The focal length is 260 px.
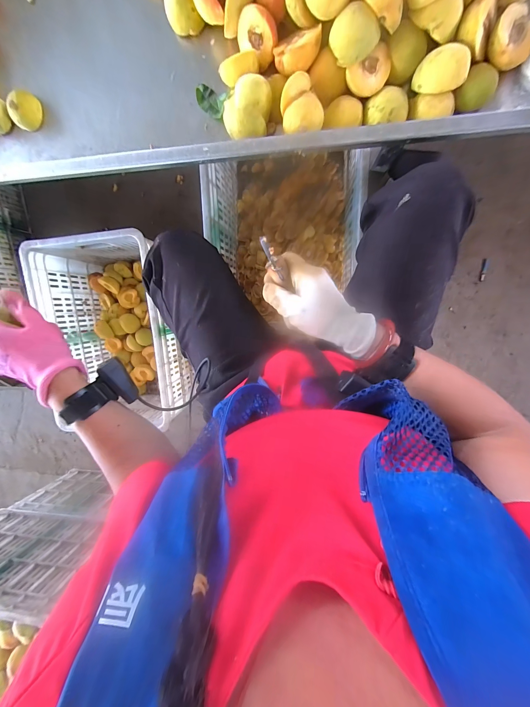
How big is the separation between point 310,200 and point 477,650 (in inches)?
34.62

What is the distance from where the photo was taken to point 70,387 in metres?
0.35

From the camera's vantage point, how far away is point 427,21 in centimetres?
33.3

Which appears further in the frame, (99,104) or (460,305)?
(460,305)

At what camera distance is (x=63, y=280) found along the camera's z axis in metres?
0.79

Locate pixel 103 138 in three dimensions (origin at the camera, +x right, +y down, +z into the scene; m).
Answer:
(-0.299, -0.399, 0.478)

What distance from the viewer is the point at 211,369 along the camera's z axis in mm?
515

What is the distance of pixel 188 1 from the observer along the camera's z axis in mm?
390

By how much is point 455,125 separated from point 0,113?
2.565 ft

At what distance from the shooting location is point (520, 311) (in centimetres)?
78.2

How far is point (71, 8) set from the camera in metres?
0.44

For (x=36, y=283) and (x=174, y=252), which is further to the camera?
(x=36, y=283)

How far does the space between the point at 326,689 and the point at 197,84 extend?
27.72 inches

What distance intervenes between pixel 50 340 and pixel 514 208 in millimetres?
1178

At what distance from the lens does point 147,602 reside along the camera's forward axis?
16.3cm

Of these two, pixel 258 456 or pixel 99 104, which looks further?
pixel 99 104

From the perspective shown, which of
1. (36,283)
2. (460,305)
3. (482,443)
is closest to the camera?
(482,443)

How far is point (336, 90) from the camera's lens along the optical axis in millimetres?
381

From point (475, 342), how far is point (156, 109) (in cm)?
99.3

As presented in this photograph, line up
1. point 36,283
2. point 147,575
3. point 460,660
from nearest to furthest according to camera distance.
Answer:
point 460,660 < point 147,575 < point 36,283

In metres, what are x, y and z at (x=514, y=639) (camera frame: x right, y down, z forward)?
(0.128, 0.146, 0.132)

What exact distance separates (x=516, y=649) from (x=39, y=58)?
94.5 centimetres

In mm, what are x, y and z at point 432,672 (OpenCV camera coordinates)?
(82, 155, 126)
